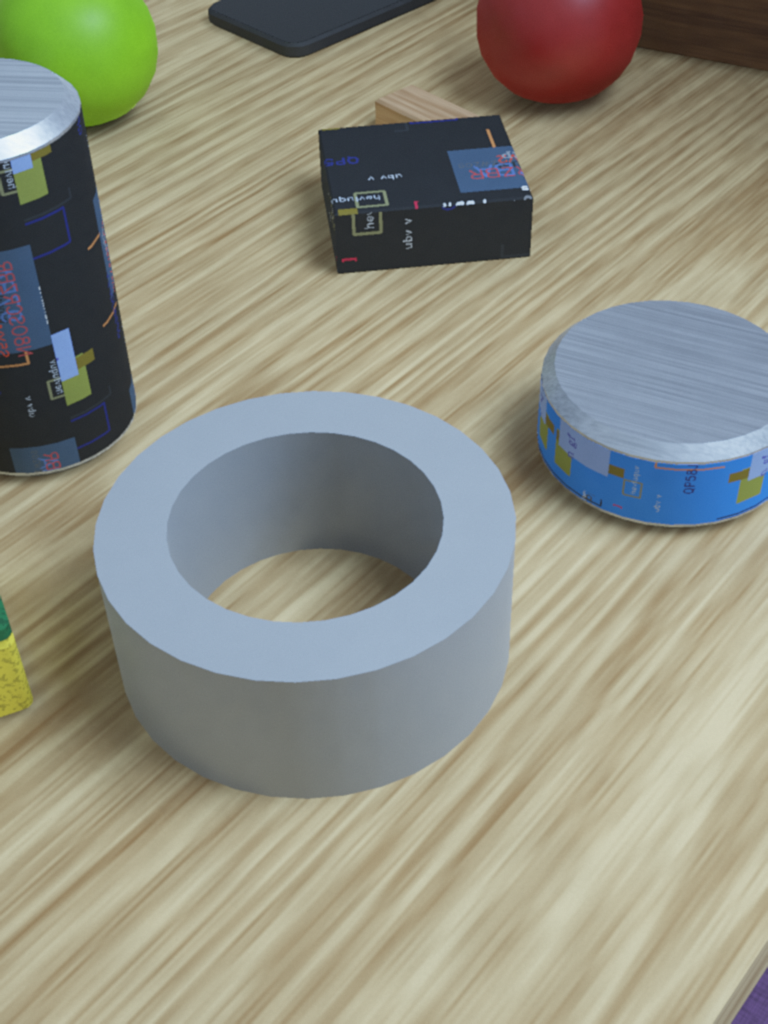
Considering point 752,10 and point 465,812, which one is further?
point 752,10

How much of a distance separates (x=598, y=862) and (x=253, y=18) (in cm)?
52.3

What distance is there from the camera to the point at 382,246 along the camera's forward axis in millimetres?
544

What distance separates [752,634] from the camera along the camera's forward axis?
0.403 m

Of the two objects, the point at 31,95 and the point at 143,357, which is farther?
the point at 143,357

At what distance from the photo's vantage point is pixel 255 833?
1.170 ft

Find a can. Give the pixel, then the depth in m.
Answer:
(658,413), 0.425 m

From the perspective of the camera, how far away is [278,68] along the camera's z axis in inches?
27.22

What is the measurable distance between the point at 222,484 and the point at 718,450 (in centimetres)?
15.0

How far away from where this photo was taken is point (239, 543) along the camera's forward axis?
421 mm

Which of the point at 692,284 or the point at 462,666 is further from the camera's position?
the point at 692,284

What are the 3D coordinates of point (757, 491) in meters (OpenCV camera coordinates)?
(0.118, -0.006, 0.431)

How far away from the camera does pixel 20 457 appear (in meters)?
0.453

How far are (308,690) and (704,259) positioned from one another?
301 millimetres

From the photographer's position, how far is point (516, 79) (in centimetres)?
62.9

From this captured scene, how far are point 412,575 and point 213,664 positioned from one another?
0.102m

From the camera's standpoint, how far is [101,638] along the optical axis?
0.408 m

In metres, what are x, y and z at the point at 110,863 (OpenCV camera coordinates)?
(-0.070, 0.091, 0.351)
